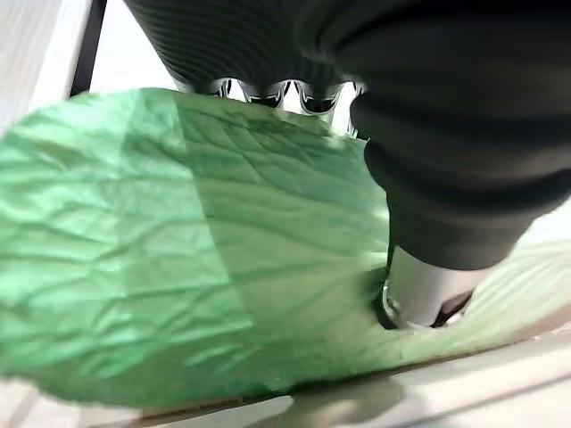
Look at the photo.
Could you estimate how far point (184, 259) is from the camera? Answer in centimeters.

About 7.6 cm from the camera.

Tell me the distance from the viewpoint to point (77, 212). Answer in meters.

Somewhere near 0.072 m.

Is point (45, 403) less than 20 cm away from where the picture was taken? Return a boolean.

true

